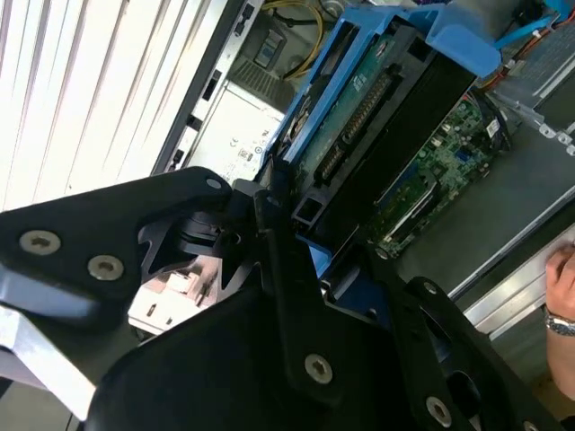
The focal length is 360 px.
distance the surface at [135, 133] to the surface at [105, 296] (cm): 47.2
distance the surface at [468, 231] to the surface at [80, 124] (cm): 52.6
distance the surface at [178, 112] to the surface at [488, 254] (cm): 33.5
